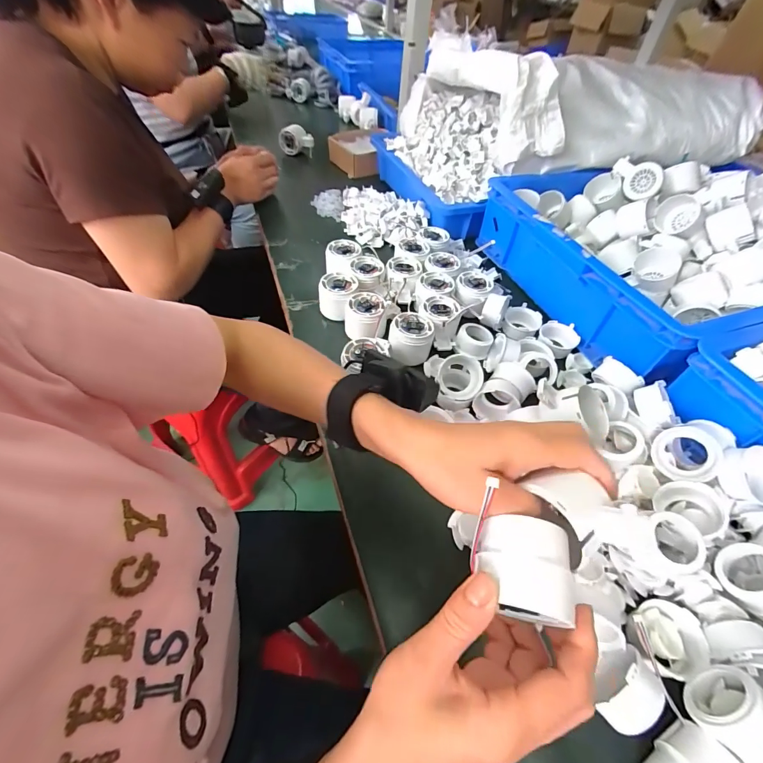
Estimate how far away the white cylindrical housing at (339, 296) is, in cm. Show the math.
Opposite edges: (338, 273), (338, 322)
Actual span ≈ 7.3 cm
Span in the image = 322 - 273 = 49 px
Focal length ≈ 370 px
Distance = focal length × actual span / span in the image = 370 × 7.3 / 49 = 55.1 cm
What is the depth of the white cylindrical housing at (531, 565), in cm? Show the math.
Opposite edges: (524, 515), (524, 621)
Actual span ≈ 6.1 cm
Span in the image = 621 - 515 = 106 px
Distance = focal length × actual span / span in the image = 370 × 6.1 / 106 = 21.3 cm
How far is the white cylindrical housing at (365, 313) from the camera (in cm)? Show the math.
Opposite edges: (364, 291), (364, 338)
Actual span ≈ 6.6 cm
Span in the image = 338 - 291 = 47 px
Distance = focal length × actual span / span in the image = 370 × 6.6 / 47 = 52.0 cm
